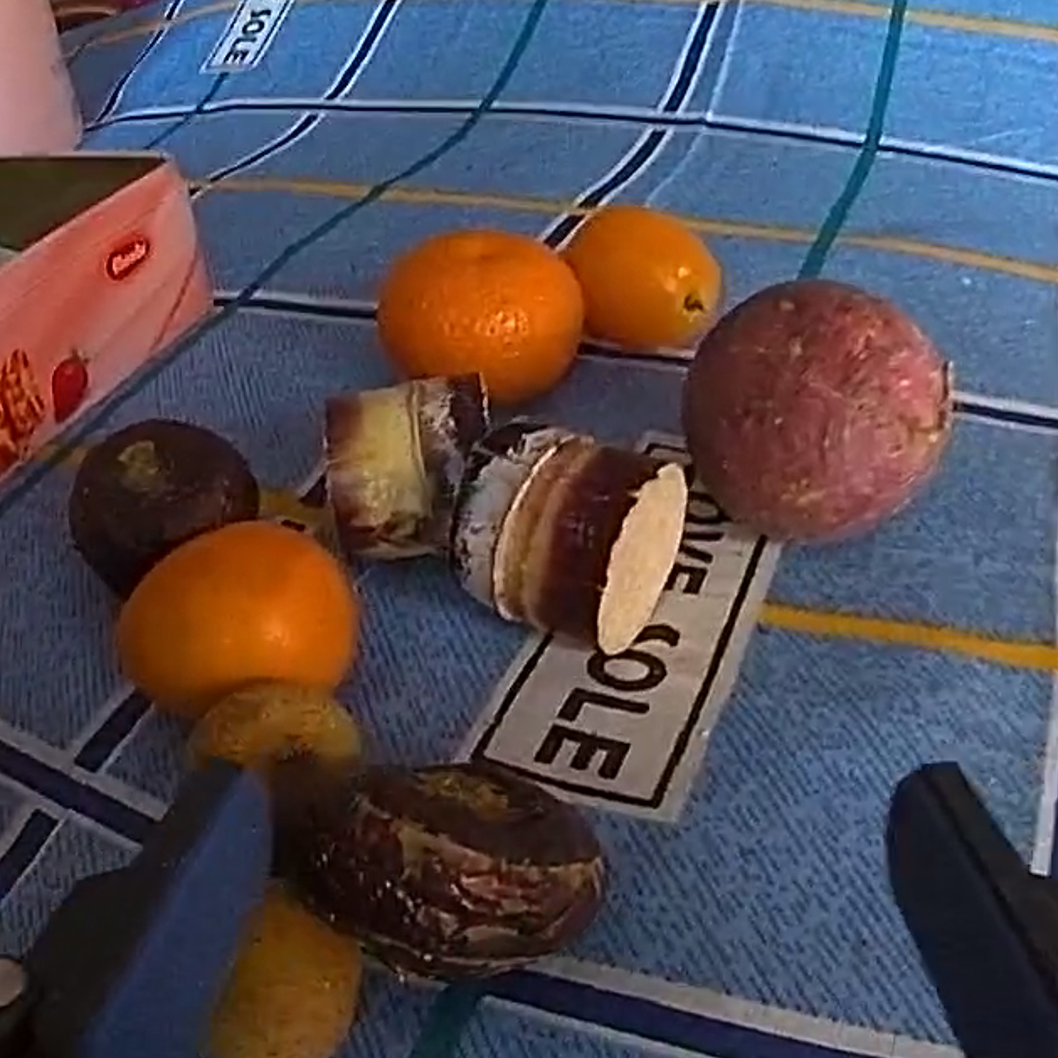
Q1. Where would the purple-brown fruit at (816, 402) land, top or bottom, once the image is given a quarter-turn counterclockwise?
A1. Top.

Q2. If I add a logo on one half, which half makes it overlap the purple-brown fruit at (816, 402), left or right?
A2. Right.

